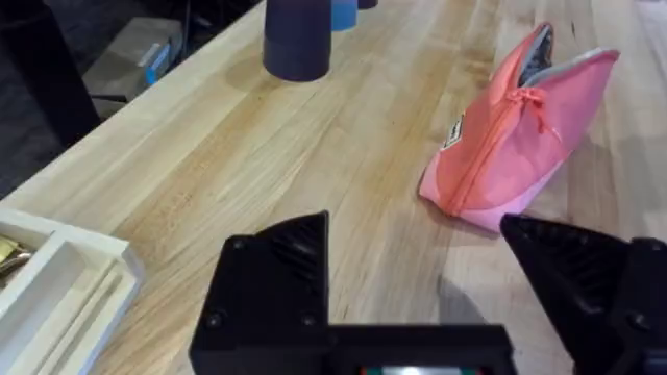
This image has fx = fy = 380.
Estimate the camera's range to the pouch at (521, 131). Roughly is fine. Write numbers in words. twenty-seven centimetres
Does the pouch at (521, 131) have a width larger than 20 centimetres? no
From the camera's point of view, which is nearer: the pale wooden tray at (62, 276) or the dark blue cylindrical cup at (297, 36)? the pale wooden tray
